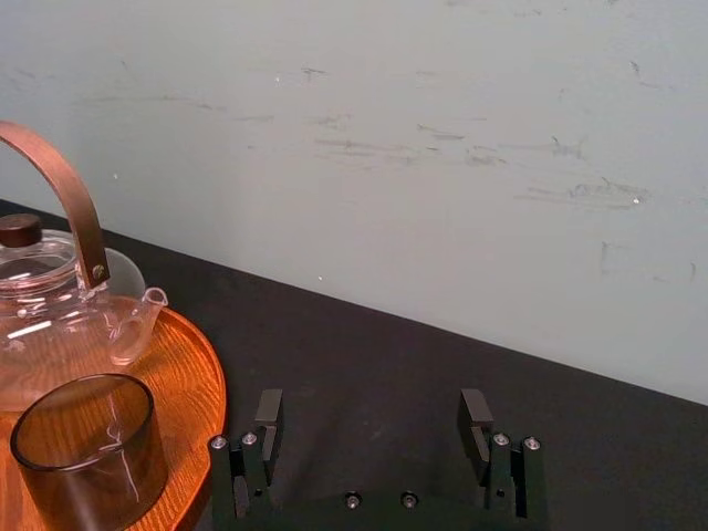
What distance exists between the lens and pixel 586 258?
0.351 meters

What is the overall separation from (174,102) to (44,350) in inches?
11.41

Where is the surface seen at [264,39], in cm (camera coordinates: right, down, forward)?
(-8.2, -20.9, 38.8)

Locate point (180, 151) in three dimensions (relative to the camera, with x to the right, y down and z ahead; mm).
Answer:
(-195, -135, 481)

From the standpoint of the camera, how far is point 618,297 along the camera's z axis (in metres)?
0.353

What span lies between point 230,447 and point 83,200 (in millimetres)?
203

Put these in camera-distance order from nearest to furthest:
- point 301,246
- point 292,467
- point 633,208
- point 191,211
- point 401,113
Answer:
1. point 292,467
2. point 633,208
3. point 401,113
4. point 301,246
5. point 191,211

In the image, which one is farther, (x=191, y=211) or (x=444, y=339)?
(x=191, y=211)

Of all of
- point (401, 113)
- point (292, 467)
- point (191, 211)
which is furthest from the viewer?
point (191, 211)

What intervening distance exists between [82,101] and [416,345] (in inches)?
18.93

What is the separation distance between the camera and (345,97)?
37.9 centimetres

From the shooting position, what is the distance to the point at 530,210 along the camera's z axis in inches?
13.93

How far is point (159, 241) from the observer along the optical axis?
0.560 metres

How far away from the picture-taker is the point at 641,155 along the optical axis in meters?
0.307

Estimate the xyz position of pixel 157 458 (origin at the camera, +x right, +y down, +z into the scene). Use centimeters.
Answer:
(-11.3, 10.6, 24.6)

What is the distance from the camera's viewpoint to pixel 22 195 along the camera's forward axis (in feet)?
2.112

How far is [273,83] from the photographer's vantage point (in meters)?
0.401

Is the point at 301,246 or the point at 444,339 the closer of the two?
the point at 444,339

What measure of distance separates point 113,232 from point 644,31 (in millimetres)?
610

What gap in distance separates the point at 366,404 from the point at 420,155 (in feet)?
0.692

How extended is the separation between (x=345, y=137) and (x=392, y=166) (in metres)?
0.050

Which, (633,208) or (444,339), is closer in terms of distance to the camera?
(633,208)

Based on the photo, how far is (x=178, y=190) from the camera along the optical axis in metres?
0.508
